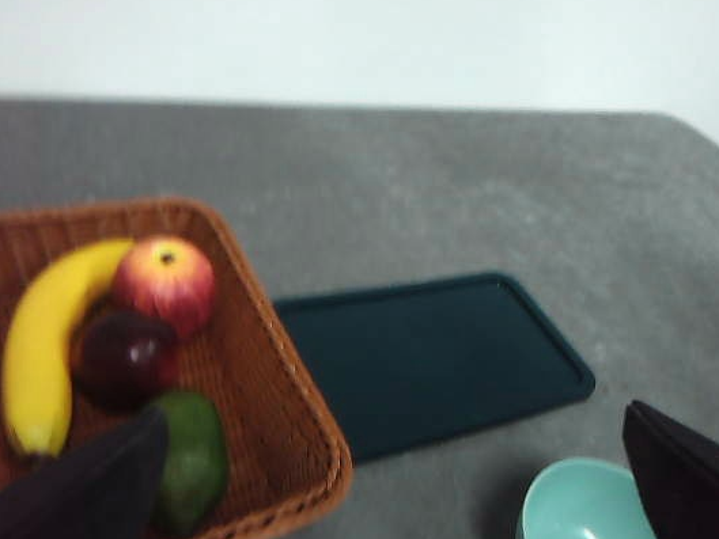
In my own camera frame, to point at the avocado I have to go down.
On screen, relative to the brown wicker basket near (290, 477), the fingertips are higher.
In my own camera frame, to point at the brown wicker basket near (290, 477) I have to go down.
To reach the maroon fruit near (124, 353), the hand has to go left.
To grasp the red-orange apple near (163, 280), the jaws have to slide left.
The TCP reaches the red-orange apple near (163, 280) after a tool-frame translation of 15.8 centimeters left, 7.8 centimeters down and 28.1 centimeters forward.
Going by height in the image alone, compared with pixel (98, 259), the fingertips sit lower.
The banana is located 36.3 centimeters from the end effector's fingertips.
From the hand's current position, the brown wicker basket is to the left.
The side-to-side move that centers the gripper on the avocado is 11.2 centimeters left.
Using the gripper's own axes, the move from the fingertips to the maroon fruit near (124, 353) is 16.7 centimeters left, 10.5 centimeters down and 22.8 centimeters forward.
